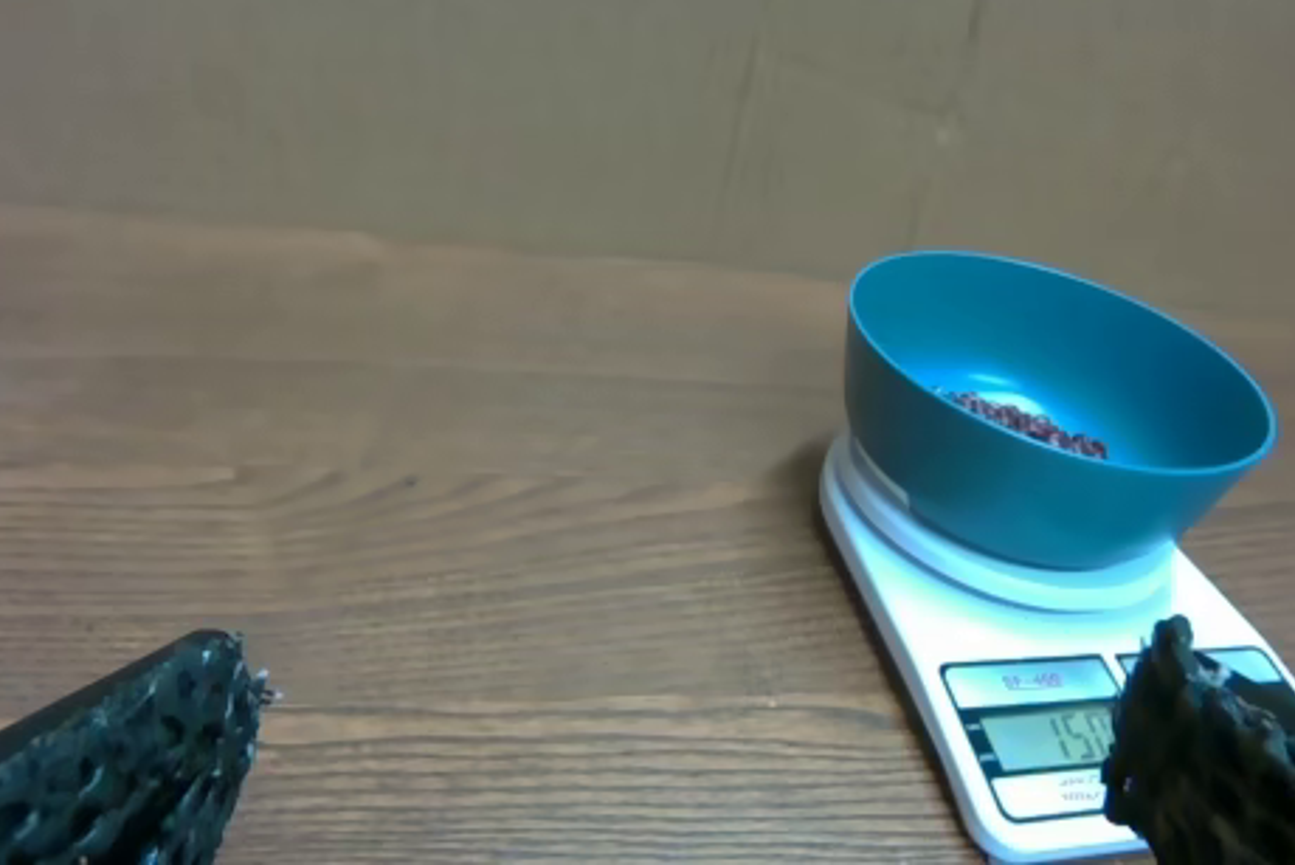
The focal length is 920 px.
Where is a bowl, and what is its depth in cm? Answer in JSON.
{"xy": [975, 325], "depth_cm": 44.2}
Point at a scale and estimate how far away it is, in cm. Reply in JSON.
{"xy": [1014, 638], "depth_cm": 33.1}
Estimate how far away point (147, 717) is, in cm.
7.7
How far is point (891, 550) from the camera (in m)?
0.36
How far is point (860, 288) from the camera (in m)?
0.38
